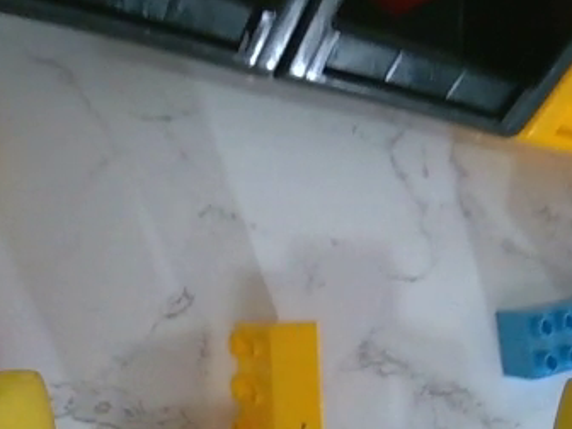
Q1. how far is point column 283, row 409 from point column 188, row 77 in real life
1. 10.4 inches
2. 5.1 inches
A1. 2

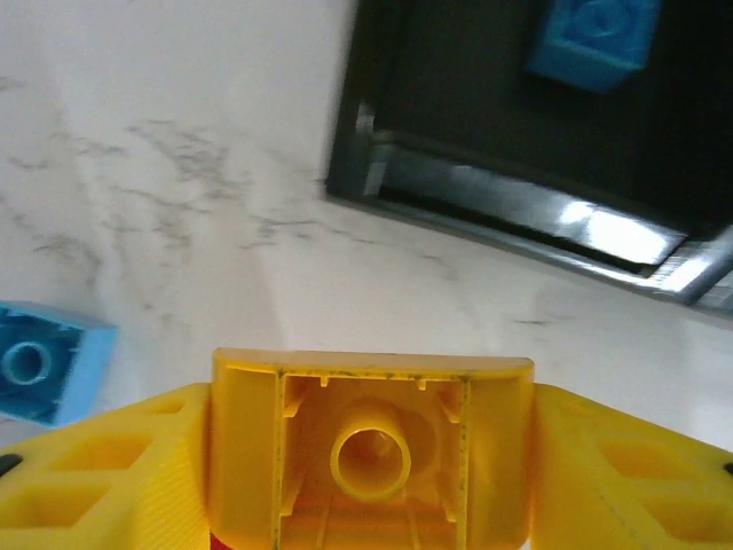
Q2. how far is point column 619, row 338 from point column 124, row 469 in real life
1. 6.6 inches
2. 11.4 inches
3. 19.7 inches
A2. 1

